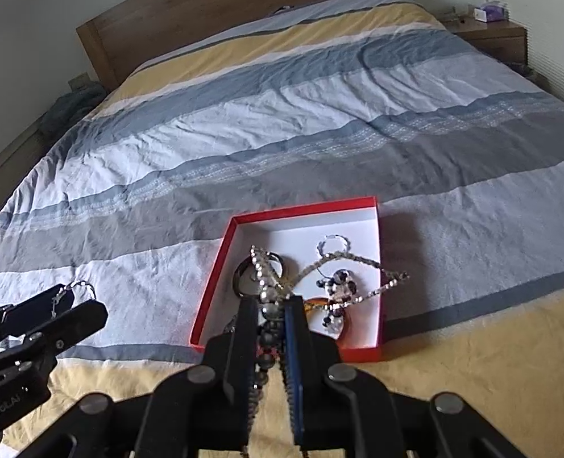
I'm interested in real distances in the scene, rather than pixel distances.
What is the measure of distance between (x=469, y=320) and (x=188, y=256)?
0.39 meters

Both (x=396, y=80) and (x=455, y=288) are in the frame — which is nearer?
(x=455, y=288)

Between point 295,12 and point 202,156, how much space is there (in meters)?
1.07

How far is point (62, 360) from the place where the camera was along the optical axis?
421 millimetres

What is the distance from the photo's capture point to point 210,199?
606 millimetres

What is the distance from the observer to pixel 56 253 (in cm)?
64.4

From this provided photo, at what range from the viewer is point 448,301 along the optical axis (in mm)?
338

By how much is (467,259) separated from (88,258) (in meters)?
0.62

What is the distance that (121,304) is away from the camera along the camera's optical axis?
0.47 meters

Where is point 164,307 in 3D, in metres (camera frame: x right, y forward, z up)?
(-0.159, 0.450, -0.107)

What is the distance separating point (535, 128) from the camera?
489 millimetres

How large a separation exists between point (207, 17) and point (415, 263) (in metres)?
1.72

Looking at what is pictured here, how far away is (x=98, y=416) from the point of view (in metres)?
0.06

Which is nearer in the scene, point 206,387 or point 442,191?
point 206,387

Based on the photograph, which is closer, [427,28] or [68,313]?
[68,313]

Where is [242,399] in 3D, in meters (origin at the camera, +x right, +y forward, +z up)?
(-0.009, 0.077, -0.041)

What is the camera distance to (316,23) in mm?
1279
